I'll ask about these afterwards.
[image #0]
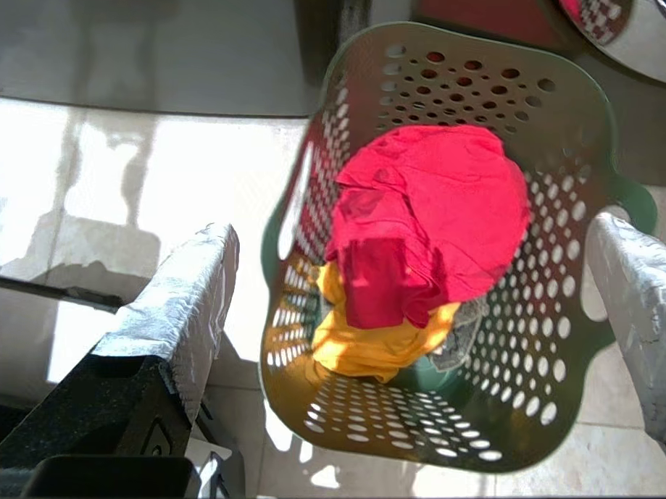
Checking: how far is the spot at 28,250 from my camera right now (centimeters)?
Somewhere near 70.1cm.

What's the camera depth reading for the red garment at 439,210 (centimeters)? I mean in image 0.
Roughly 53.8cm from the viewpoint.

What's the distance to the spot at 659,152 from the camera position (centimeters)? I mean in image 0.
Approximately 58.6cm.

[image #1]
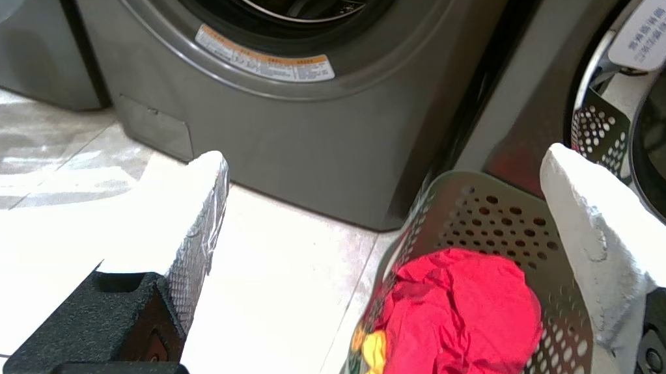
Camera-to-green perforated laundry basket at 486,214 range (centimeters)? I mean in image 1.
Depth: 66.9cm.

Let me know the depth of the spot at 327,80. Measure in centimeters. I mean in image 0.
I'd estimate 41.9cm.

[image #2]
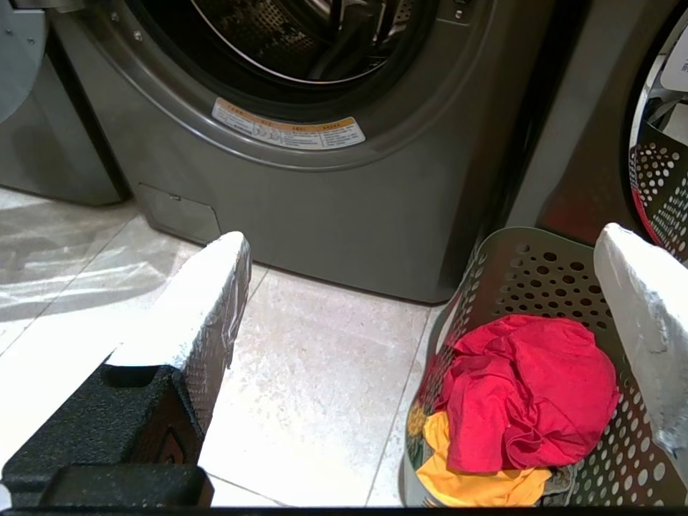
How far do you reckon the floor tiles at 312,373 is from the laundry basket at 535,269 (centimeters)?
Just about 40.8cm.

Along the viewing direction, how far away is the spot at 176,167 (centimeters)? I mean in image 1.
Depth: 92.3cm.

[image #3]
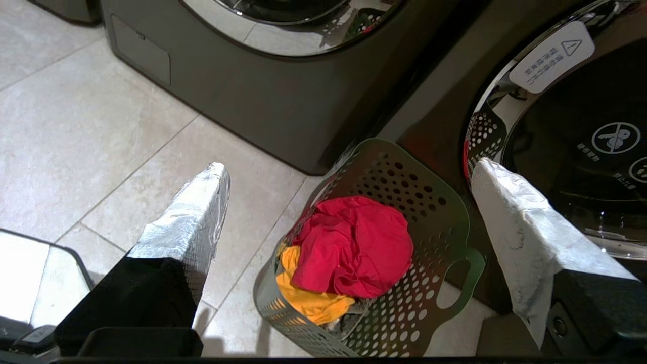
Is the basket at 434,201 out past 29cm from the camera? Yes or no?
Yes

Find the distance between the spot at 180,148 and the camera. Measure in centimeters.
Roughly 80.7cm.

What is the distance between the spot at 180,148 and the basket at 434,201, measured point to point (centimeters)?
~61.0cm

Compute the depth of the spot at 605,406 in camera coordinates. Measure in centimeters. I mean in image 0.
Its depth is about 66.3cm.

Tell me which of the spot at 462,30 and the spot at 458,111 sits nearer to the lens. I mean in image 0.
I'd say the spot at 462,30.

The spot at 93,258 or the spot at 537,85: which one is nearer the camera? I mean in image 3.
The spot at 537,85 is the nearer one.

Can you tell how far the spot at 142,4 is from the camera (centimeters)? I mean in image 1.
Approximately 67.6cm.

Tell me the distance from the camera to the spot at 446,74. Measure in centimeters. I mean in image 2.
Looks like 56.5cm.

